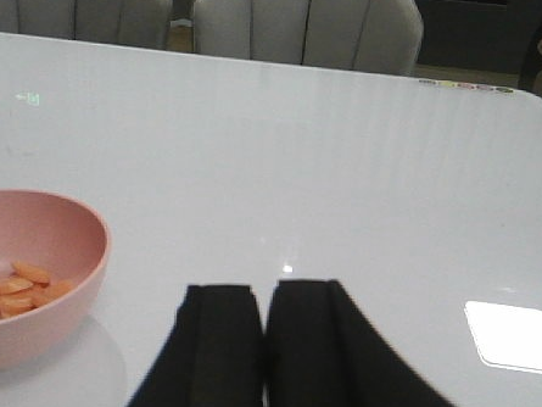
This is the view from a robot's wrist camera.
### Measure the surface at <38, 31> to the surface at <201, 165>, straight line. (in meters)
0.976 m

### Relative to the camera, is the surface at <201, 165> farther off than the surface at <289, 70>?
no

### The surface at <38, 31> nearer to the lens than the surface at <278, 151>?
no

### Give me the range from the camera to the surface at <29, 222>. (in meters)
0.387 m

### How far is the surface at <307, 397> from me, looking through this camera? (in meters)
0.090 m

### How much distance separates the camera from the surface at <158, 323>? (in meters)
0.381 m

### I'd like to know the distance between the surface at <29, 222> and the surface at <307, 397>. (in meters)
0.338 m

